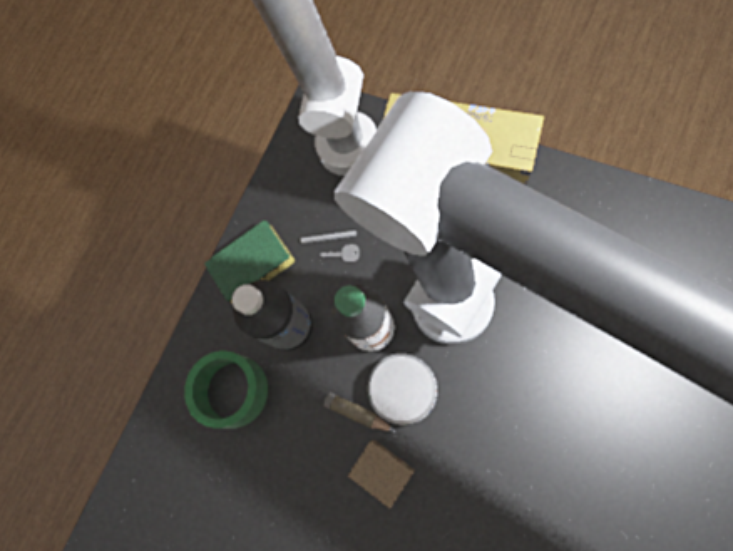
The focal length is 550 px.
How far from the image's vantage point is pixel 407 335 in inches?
29.01

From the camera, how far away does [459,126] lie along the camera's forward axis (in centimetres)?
36.6

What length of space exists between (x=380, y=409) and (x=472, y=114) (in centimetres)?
35.9

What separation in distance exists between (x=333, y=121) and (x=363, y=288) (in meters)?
0.214

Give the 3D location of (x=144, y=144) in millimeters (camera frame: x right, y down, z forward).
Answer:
(-717, -425, 1762)

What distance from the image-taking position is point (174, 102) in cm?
178.7

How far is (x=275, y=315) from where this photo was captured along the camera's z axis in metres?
0.632

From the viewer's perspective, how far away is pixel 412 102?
374 mm

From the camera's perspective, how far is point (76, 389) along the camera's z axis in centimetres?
157.7

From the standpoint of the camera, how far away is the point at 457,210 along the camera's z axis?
1.188 feet

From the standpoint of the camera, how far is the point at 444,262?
484mm

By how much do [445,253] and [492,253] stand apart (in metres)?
0.105

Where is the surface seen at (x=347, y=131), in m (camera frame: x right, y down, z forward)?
(-0.024, -0.182, 0.692)

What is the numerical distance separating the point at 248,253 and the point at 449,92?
109.6 centimetres

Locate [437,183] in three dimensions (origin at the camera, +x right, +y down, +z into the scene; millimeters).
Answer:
(46, -61, 362)

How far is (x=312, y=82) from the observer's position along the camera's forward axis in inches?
24.37
